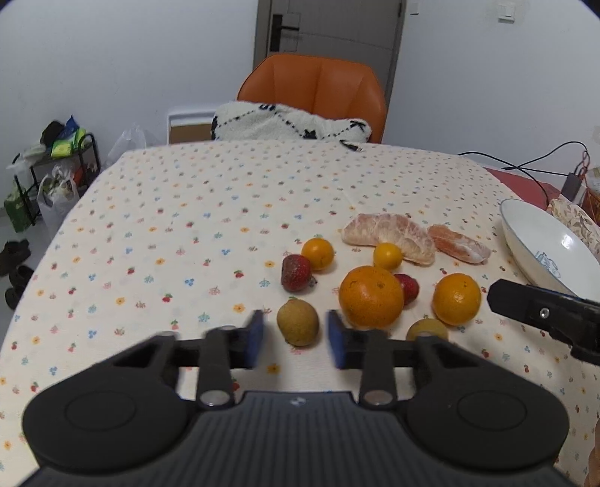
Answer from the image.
Q: Estimate the camera's range to the small brown-green fruit at [297, 322]. Roughly is fine. Spell it out.
A: Sixteen centimetres.
Q: Estimate the camera's range to the orange chair at [315, 90]. Roughly is fine. Spell it out.
A: Eighty-two centimetres.
Q: Estimate the camera's range to the spot at [189, 359]. Roughly is fine. Spell it out.
A: Nine centimetres.
Q: Estimate the camera's range to the spot at [227, 118]. Roughly is fine. Spell it out.
A: Seventy-four centimetres.
